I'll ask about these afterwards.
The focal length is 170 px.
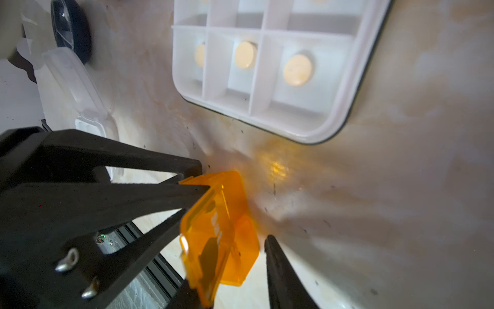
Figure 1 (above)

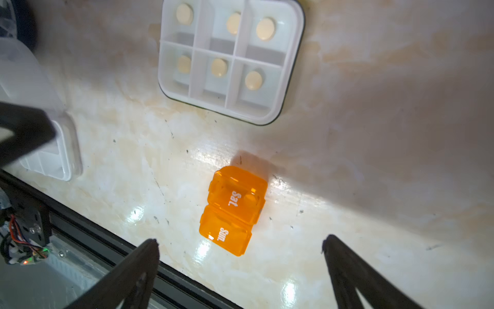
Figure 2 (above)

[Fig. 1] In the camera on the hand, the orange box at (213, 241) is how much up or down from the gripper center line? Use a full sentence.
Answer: To line the gripper up with the orange box at (213, 241) in its own frame, it must move 1.9 cm up.
